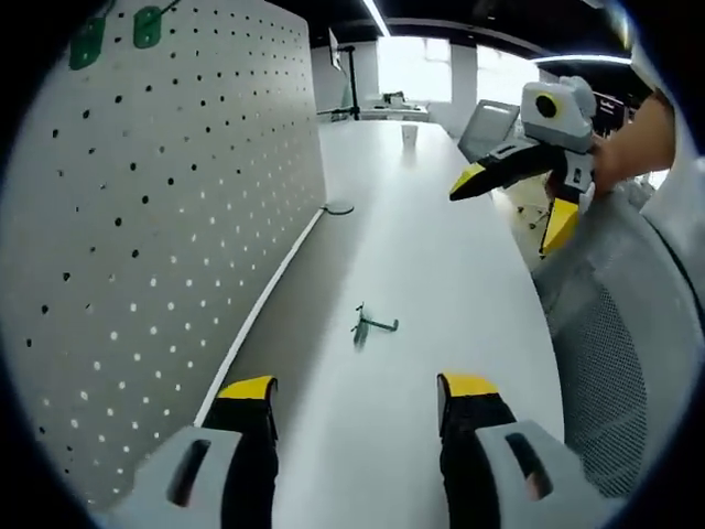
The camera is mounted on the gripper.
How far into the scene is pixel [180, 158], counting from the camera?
12.2 centimetres
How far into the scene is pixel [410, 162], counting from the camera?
64.3 centimetres
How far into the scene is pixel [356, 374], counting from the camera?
20.0 centimetres
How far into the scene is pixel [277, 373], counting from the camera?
20.3 centimetres
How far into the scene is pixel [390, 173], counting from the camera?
57.1 centimetres
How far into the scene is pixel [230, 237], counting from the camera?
20.1 centimetres
